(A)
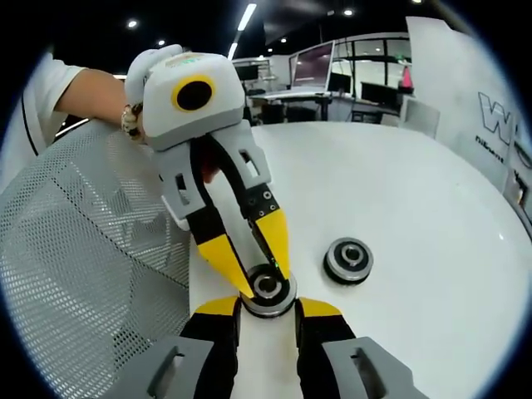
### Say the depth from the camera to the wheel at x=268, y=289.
About 11.6 cm.

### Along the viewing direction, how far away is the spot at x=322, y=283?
About 13.4 cm.

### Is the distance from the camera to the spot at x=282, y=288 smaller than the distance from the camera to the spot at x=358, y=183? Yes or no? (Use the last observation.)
Yes.

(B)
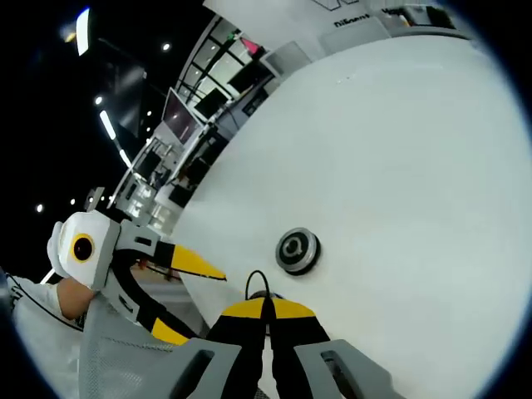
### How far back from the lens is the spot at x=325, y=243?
About 15.6 cm.

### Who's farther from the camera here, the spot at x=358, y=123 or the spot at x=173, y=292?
The spot at x=173, y=292.

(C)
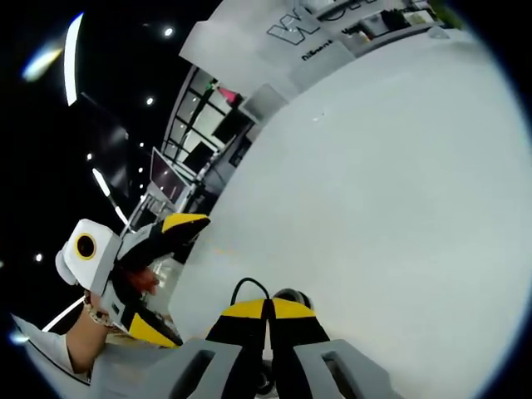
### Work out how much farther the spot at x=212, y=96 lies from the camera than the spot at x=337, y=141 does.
About 258.1 cm.

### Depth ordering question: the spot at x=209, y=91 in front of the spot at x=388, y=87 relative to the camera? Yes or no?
No.

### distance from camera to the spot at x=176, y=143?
About 403.5 cm.

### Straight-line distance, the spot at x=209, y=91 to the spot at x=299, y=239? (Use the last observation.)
About 376.3 cm.

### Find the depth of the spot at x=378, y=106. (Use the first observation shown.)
About 161.3 cm.

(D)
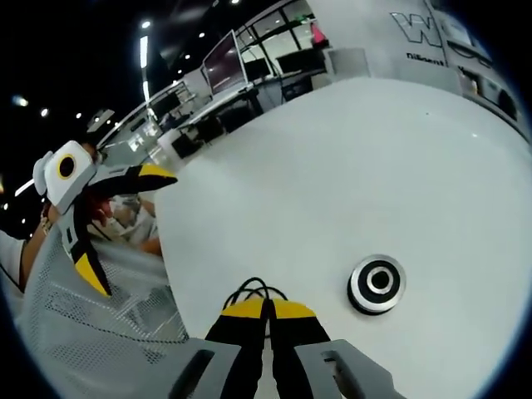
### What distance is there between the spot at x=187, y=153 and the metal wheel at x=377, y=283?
About 384.9 cm.

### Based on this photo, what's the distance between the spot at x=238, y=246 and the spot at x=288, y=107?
About 52.2 cm.

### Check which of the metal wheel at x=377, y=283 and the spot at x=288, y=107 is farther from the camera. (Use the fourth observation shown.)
The spot at x=288, y=107.

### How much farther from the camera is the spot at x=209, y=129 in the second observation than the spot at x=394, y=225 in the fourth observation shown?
52.8 cm.

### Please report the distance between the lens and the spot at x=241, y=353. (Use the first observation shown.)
About 9.4 cm.

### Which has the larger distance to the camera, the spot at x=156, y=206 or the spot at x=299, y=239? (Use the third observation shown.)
The spot at x=156, y=206.

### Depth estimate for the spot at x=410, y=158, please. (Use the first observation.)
About 34.1 cm.

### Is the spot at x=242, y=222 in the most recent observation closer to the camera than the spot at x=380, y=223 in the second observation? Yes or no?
No.

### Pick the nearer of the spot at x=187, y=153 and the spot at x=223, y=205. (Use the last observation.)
The spot at x=223, y=205.

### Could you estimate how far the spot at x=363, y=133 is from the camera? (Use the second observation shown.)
About 19.4 cm.

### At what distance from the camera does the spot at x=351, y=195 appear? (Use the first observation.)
About 22.5 cm.

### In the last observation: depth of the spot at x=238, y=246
About 18.7 cm.

